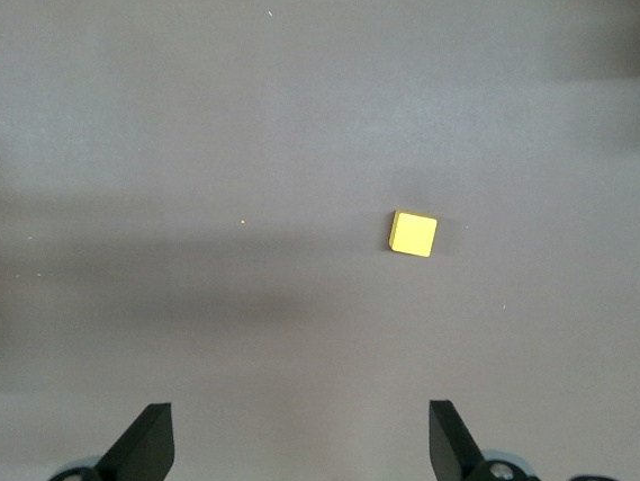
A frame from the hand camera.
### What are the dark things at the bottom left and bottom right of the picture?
Your gripper's fingers

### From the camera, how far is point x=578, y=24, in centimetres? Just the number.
54.9

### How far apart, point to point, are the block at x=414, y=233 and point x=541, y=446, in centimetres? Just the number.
39.5

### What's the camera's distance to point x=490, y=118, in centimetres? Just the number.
57.4

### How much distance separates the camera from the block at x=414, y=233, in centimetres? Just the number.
56.0

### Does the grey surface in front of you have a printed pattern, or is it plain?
It is plain grey, with no printed pattern, just a few tiny specks and some soft shadows.

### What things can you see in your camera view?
I can see a yellow block on a grey surface and the two black fingers of my gripper.

